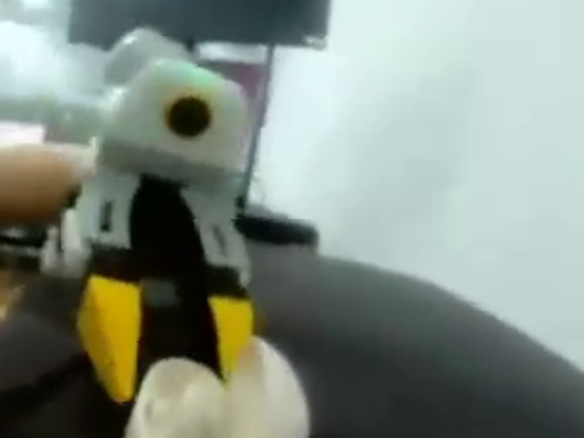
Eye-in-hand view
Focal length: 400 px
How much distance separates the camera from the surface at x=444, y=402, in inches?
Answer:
~9.5 in
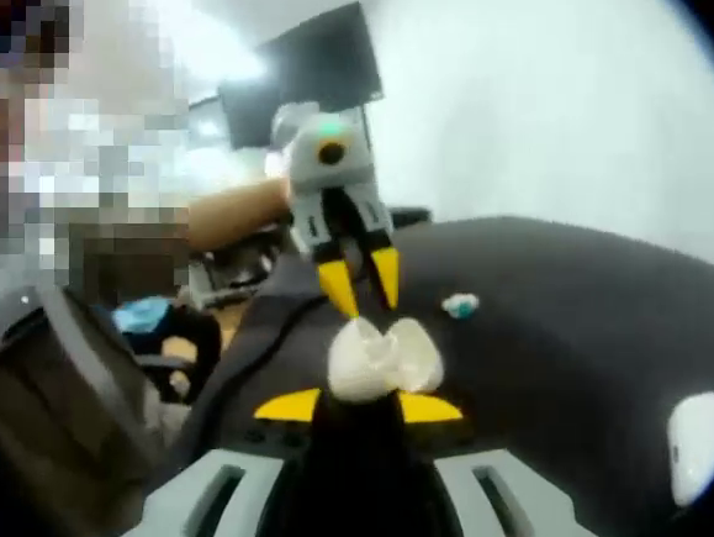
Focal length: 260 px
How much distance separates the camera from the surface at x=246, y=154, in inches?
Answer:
~87.2 in
